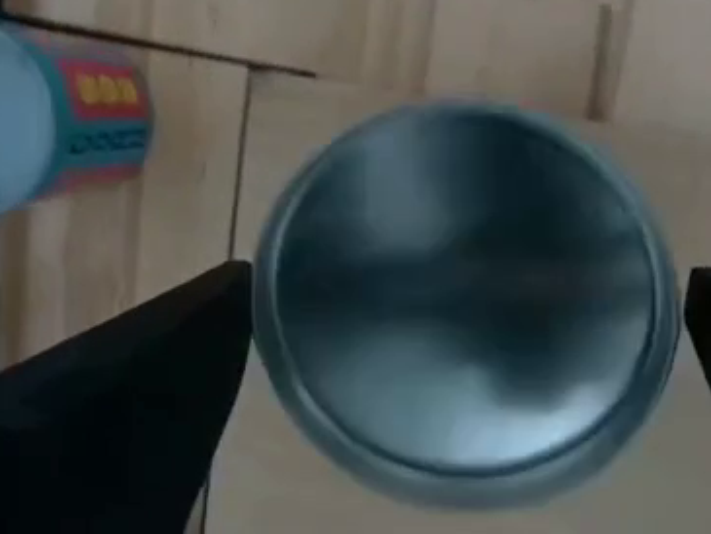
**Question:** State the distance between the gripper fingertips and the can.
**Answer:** 1.5 cm away.

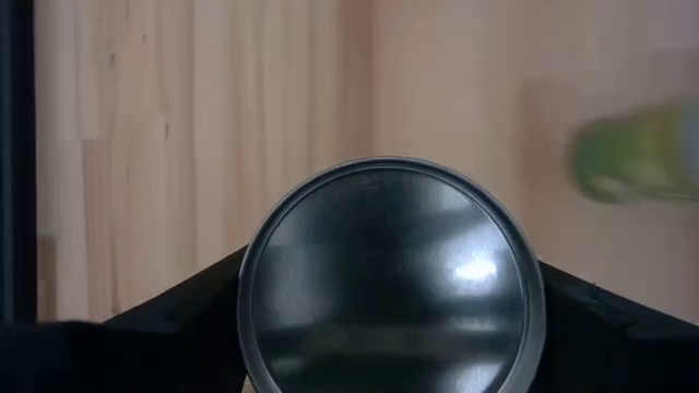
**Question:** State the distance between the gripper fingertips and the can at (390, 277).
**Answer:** 2.7 cm away.

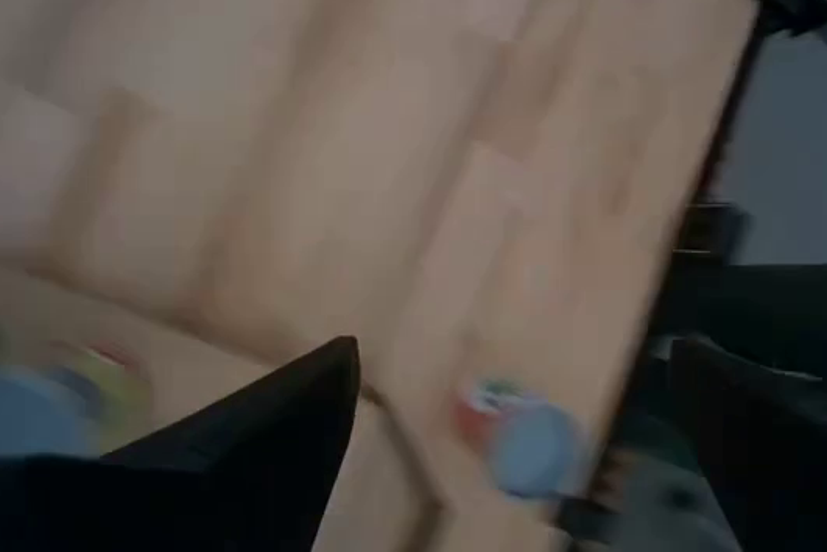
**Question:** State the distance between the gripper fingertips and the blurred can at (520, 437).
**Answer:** 22.8 cm away.

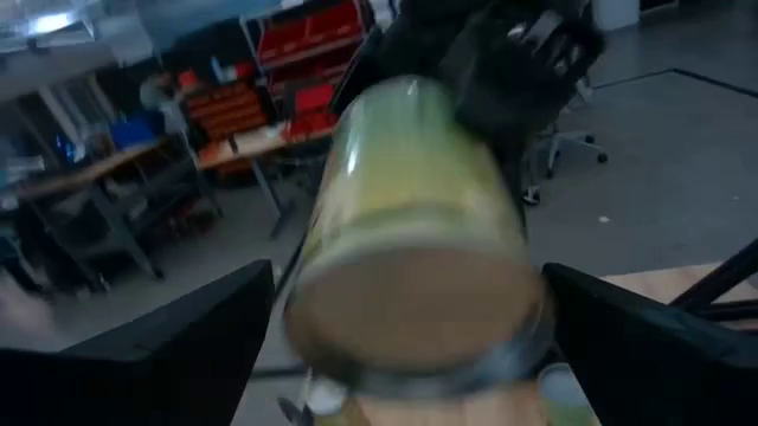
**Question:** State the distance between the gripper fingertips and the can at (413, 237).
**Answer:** 2.8 cm away.

